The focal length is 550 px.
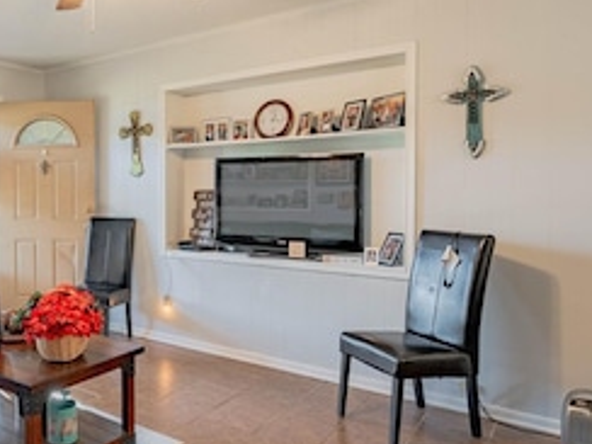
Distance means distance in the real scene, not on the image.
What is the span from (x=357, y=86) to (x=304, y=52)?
1.32 feet

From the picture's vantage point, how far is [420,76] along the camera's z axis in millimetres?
3409

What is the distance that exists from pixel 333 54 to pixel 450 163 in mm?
942

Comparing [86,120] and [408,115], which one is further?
[86,120]

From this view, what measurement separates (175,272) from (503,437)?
2216 millimetres

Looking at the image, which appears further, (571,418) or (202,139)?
(202,139)

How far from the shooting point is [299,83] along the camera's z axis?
392 centimetres

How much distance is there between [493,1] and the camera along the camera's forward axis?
3.24 m

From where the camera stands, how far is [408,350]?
2.88 metres

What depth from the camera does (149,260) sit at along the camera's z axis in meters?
4.22

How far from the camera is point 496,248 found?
332cm

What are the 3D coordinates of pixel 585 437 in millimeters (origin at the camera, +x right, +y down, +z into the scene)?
(1152, 930, 2933)

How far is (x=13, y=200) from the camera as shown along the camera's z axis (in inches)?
163

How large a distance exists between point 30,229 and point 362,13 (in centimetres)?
294

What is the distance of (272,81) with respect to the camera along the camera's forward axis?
396 centimetres

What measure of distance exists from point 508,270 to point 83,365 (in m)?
2.23

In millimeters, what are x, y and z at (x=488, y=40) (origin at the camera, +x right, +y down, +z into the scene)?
(904, -960, 3267)

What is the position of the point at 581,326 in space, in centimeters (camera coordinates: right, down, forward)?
(124, 48, 318)

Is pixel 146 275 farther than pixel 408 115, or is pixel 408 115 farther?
pixel 146 275

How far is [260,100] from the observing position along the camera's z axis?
405 cm

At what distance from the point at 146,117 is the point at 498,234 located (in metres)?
2.48
